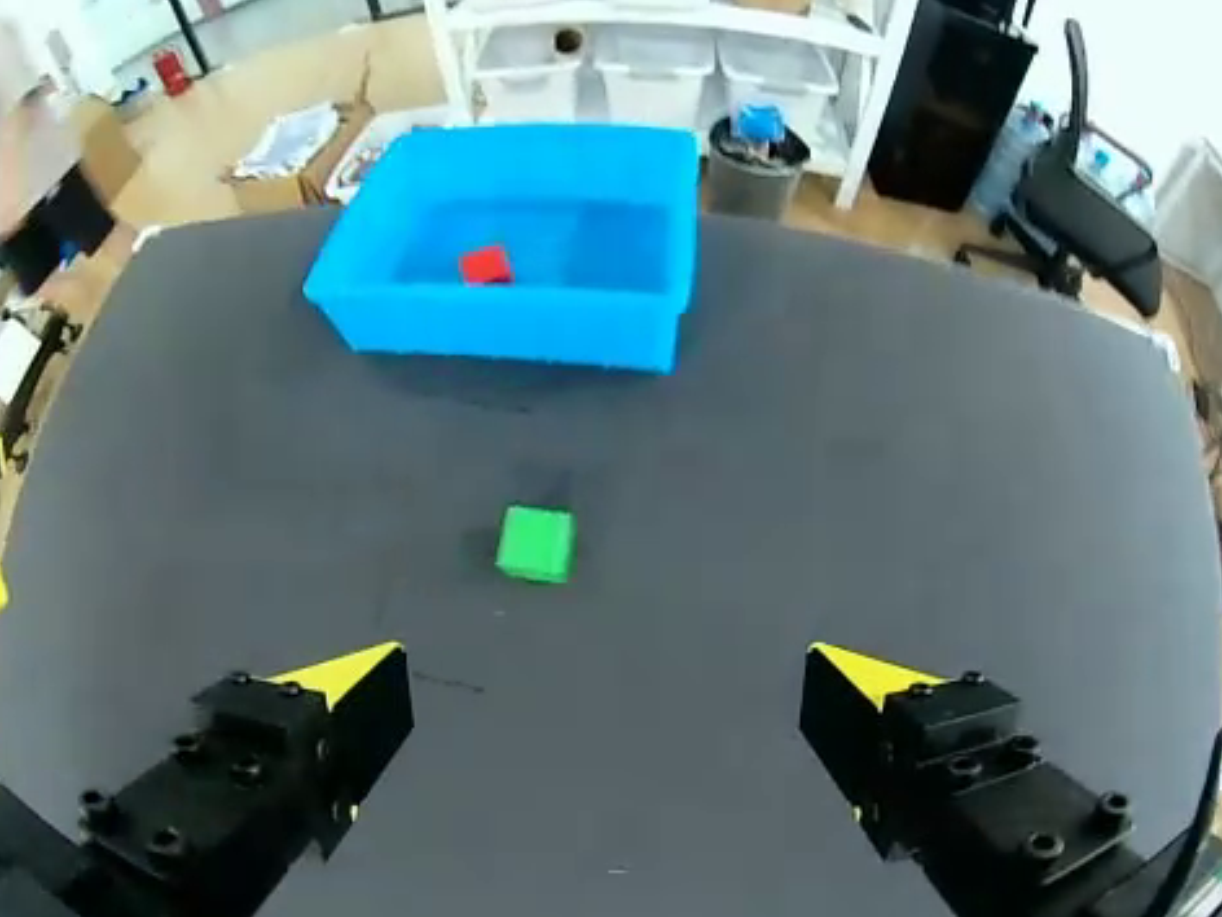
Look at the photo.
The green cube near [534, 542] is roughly 3.7 centimeters across.
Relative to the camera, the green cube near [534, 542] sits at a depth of 25.5 centimeters.
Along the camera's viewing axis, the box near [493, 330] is 29.9 centimeters out.
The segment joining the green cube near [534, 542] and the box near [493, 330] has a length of 12.5 centimeters.
